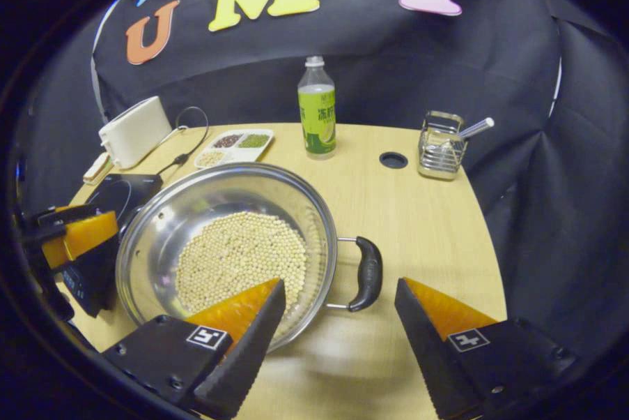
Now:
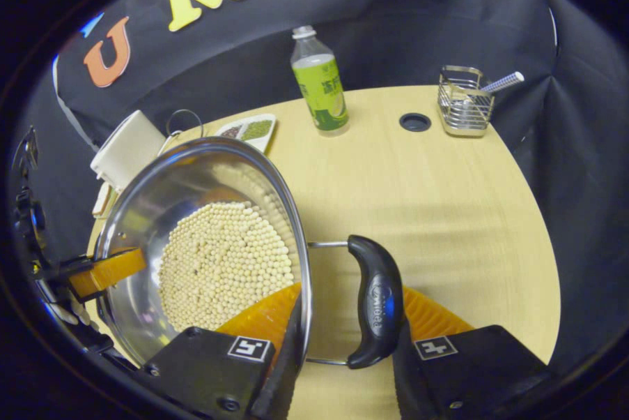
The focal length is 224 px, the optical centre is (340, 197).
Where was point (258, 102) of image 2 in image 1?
[262, 117]
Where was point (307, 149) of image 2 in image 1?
[307, 168]
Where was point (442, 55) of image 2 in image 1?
[435, 101]
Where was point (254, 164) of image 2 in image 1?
[282, 171]
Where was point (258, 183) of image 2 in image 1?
[279, 185]
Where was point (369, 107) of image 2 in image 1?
[356, 141]
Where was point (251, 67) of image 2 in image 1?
[266, 84]
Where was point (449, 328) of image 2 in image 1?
on the gripper
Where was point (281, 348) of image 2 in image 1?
on the gripper
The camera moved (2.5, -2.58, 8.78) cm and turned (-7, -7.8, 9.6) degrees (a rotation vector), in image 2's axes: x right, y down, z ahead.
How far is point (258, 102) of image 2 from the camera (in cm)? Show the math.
Match in image 1: (262, 117)
Lens distortion: too large to triangulate
Depth by eye ≈ 57.4 cm
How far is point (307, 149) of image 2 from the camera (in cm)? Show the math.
Match in image 1: (307, 168)
Lens distortion: too large to triangulate
Depth by eye ≈ 27.9 cm
